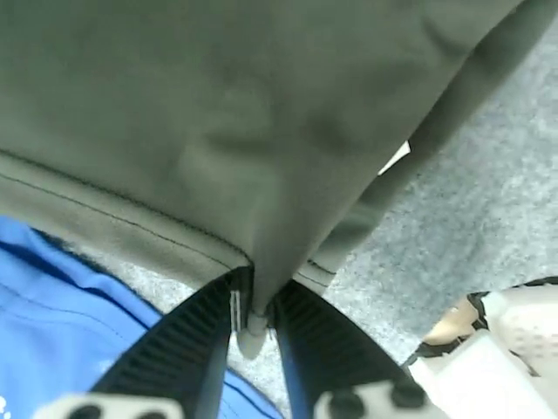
<question>I want the one farther from the camera, the spot at column 177, row 27 or the spot at column 263, row 260.</question>
<answer>the spot at column 263, row 260</answer>
<question>dist the spot at column 106, row 73 to the spot at column 241, row 78?</question>
<answer>4.2 cm</answer>
<question>the depth at the spot at column 164, row 240?</question>
<answer>14.5 cm</answer>
